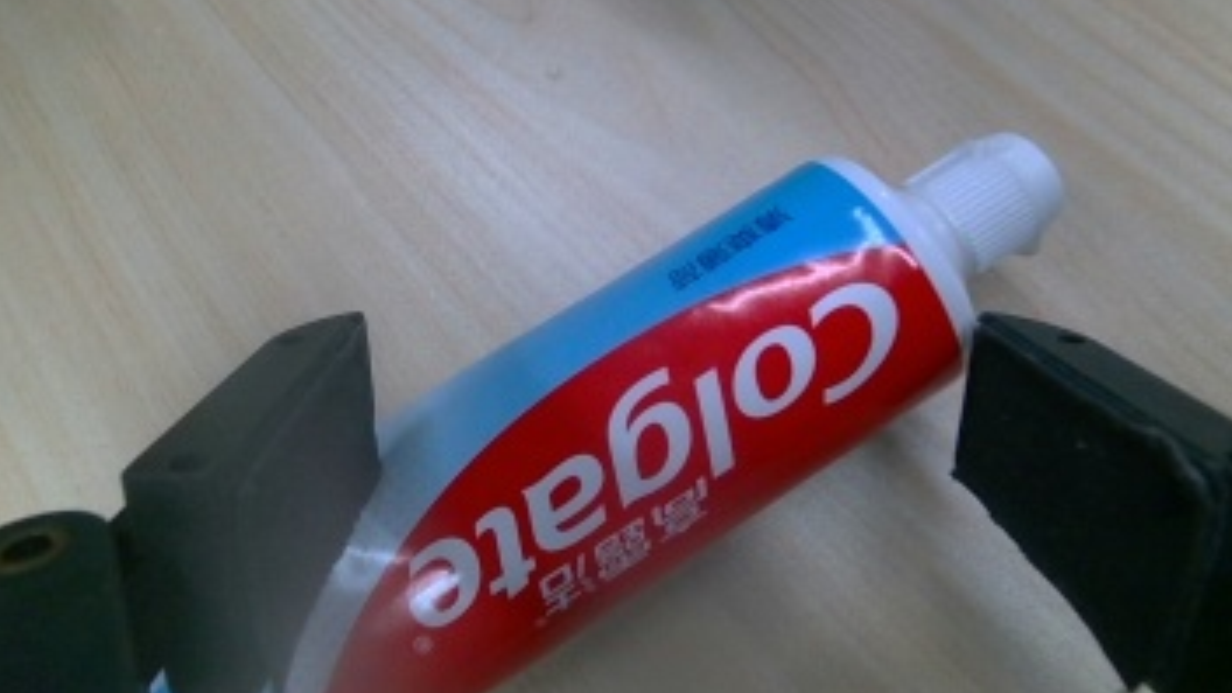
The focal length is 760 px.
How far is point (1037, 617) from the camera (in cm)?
11.2
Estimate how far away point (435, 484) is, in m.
0.085
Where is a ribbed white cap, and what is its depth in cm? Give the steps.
Position in the image: (992, 187)
Edges: (956, 150), (1034, 245)
Size in the image = √((1034 − 956)² + (245 − 150)²) = 123 px
Real size ≈ 1.9 cm
Distance = focal length × real size / size in the image = 760 × 1.9 / 123 = 11.7 cm
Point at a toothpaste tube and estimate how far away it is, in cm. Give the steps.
Position in the image: (617, 439)
Edges: (576, 305), (725, 529)
Size in the image = √((725 − 576)² + (529 − 305)²) = 269 px
Real size ≈ 3.7 cm
Distance = focal length × real size / size in the image = 760 × 3.7 / 269 = 10.5 cm
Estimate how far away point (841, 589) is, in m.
0.117
